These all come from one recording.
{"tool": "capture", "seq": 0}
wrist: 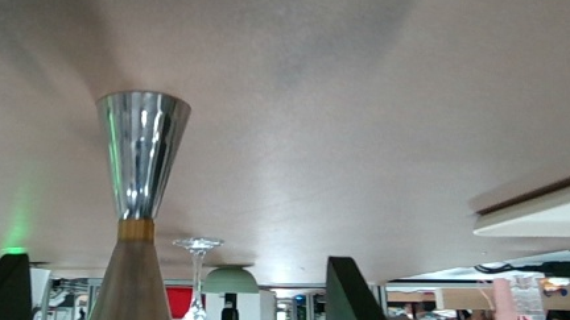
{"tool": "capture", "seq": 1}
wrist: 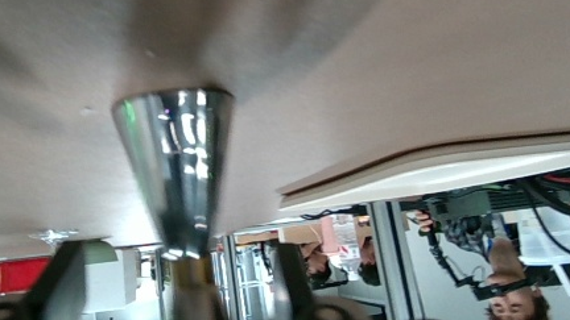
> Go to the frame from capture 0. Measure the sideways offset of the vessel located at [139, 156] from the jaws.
It's 2 cm to the left.
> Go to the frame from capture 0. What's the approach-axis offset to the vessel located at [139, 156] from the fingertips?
4 cm more.
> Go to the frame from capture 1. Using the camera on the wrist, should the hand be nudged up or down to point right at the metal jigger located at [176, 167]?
Direction: up.
